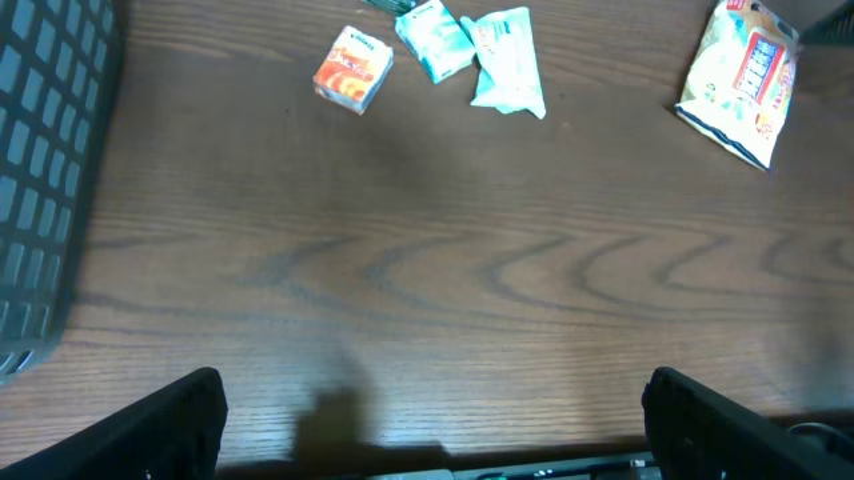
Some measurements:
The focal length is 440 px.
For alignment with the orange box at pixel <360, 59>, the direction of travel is left.
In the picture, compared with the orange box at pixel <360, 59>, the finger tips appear lower.
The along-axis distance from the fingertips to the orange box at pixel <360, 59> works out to 385 mm.
